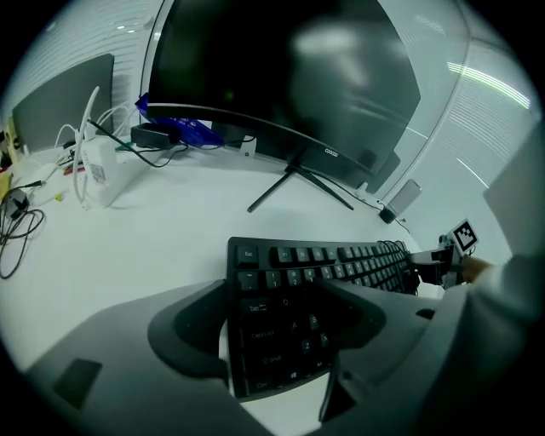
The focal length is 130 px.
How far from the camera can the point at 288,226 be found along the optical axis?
20.9cm

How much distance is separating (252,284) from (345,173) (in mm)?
532

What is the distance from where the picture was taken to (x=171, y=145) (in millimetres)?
186

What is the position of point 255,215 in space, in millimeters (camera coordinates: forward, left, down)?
(198, 25, -3)

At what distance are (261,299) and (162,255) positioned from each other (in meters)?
0.112

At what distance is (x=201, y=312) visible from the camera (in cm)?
6.5

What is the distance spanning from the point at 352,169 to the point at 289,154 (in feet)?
0.925

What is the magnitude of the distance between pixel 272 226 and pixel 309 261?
0.093 m

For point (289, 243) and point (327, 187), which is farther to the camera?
point (327, 187)

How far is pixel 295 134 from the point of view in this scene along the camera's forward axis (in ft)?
0.605

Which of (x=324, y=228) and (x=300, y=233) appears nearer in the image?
(x=300, y=233)

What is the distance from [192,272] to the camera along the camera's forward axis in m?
0.113

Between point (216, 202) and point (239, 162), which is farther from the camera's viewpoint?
point (239, 162)

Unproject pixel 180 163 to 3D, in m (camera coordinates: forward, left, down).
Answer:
(0.218, 0.187, -0.110)

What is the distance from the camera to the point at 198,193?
186 mm

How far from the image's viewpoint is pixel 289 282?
10.1cm

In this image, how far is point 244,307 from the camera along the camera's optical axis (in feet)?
0.292

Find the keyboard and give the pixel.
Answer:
(341,264)
